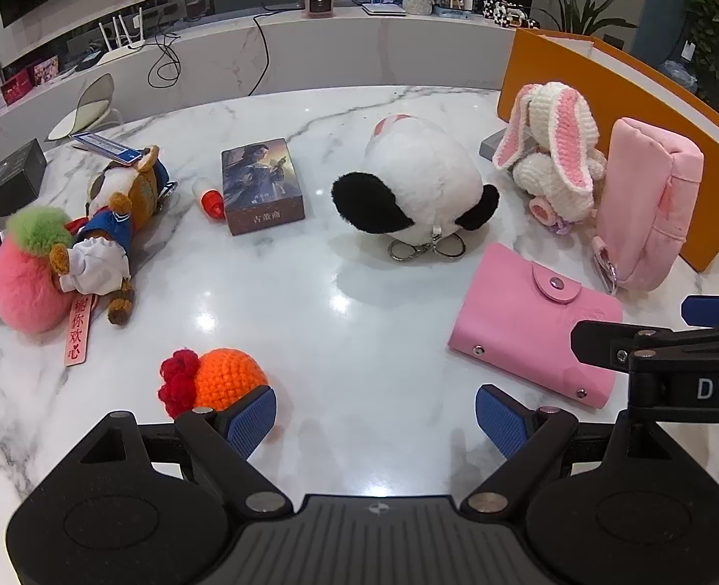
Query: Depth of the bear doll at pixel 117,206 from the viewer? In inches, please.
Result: 8.4
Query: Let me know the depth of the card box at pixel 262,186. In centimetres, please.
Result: 26.7
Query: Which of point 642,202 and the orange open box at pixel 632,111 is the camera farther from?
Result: orange open box at pixel 632,111
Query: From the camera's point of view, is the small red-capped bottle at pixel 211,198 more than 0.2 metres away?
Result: yep
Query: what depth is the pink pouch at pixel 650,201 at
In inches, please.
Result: 7.0
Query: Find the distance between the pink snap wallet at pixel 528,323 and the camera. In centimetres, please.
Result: 20.2
